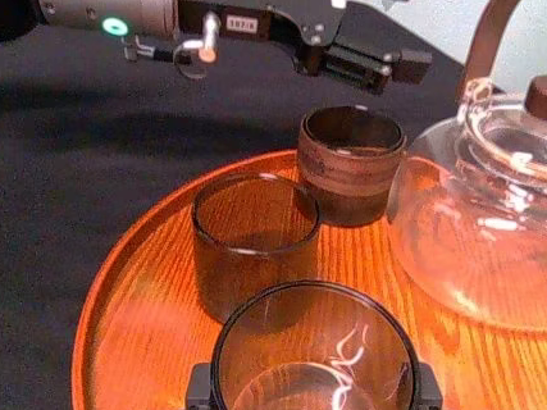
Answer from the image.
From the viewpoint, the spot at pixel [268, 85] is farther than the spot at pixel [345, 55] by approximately 9.2 inches.
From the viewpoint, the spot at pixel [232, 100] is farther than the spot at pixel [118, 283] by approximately 8.2 inches.
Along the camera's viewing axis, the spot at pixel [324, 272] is 12.2 inches out.
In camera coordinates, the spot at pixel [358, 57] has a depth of 11.7 inches.
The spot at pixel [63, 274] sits 12.0 inches from the camera.
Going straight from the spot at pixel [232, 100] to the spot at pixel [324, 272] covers 9.9 inches.
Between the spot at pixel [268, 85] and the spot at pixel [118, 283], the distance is 12.0 inches.
